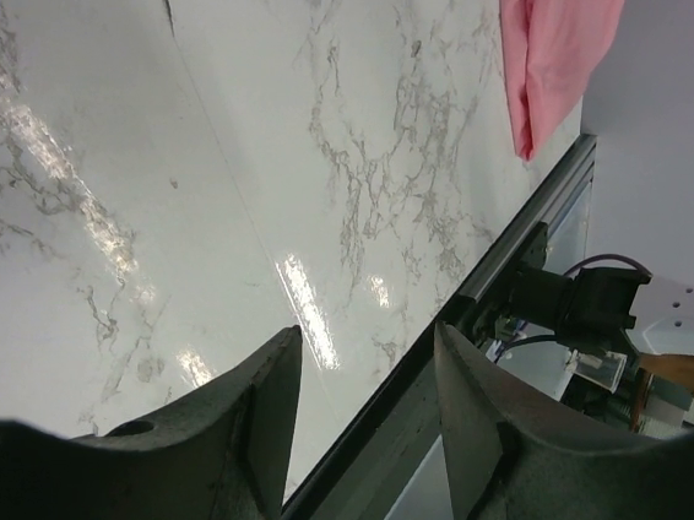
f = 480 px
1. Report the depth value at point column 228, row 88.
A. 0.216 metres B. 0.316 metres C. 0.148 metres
A
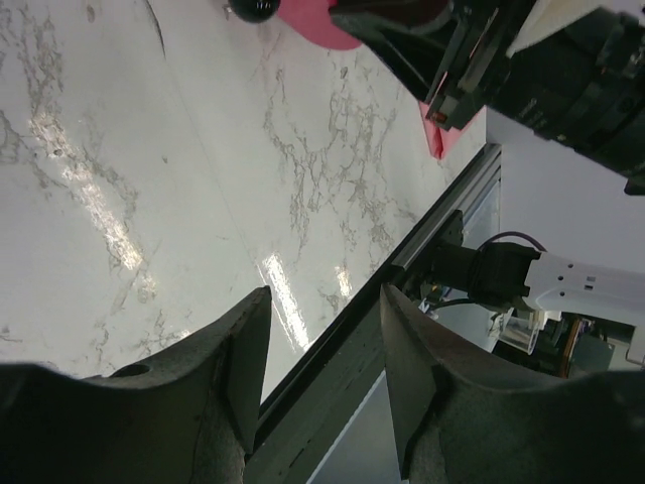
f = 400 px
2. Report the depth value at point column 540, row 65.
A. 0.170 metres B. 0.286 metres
A
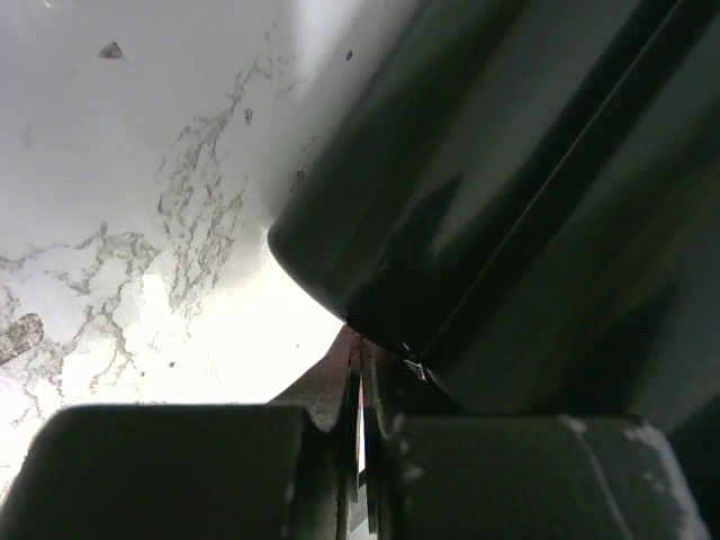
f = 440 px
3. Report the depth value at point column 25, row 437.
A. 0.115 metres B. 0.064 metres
A
